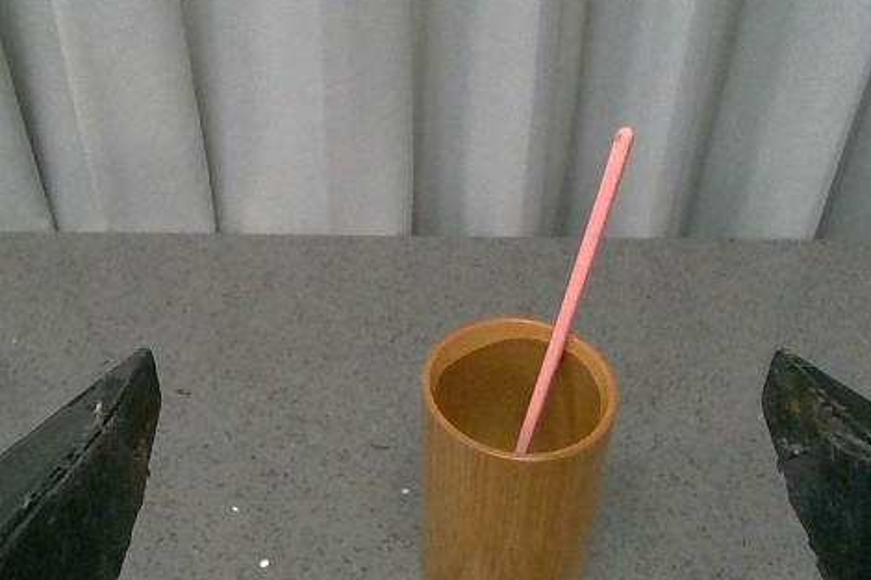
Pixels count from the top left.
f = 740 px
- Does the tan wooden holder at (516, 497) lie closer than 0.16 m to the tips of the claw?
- no
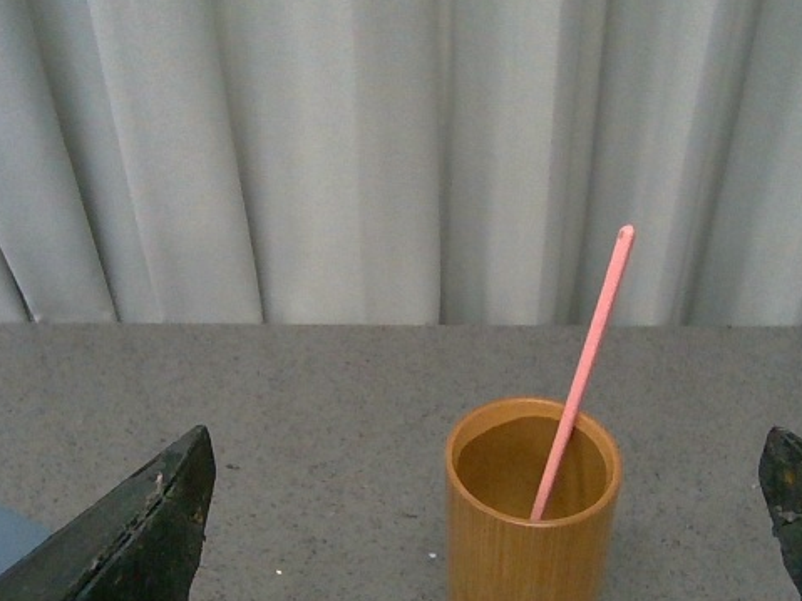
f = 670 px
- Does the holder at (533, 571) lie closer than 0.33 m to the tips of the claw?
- yes
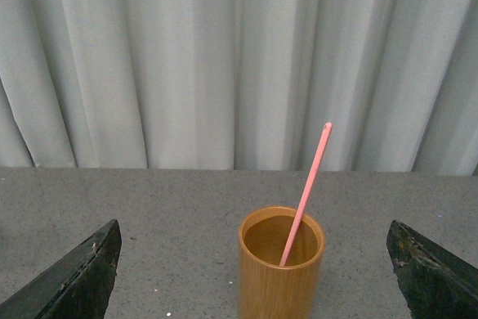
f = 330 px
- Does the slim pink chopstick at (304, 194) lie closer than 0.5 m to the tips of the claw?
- yes
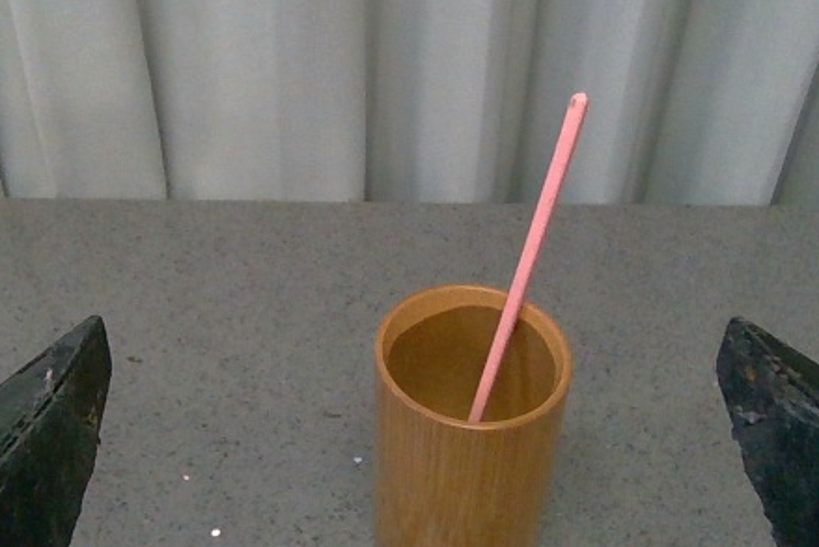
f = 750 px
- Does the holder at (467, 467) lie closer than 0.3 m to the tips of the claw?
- yes
